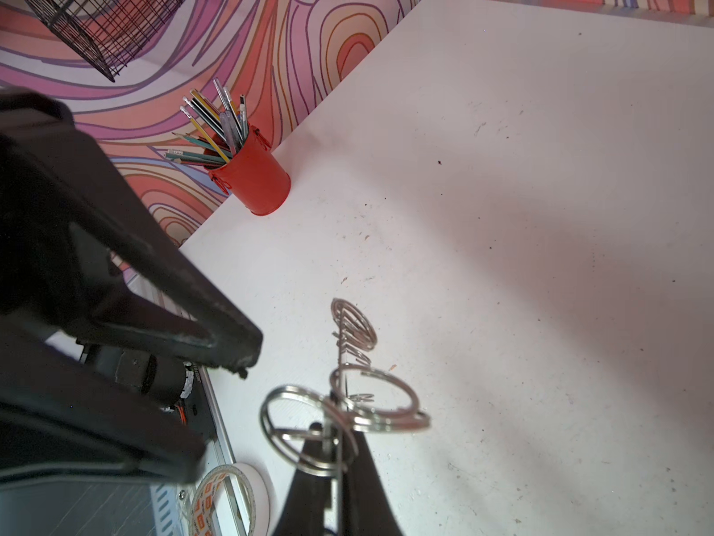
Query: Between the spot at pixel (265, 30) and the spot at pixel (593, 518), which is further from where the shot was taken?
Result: The spot at pixel (265, 30) is deeper.
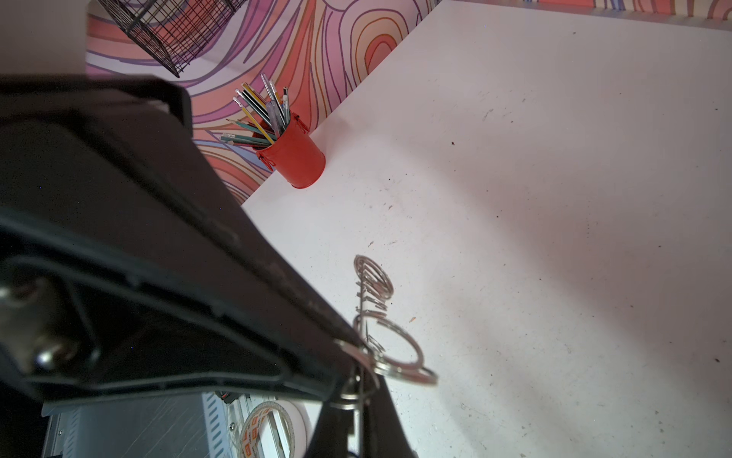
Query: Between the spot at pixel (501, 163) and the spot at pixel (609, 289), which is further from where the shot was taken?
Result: The spot at pixel (501, 163) is deeper.
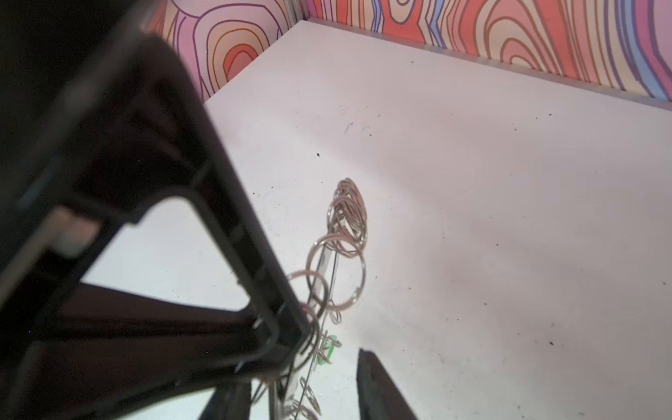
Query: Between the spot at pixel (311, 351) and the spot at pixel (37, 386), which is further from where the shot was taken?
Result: The spot at pixel (311, 351) is deeper.
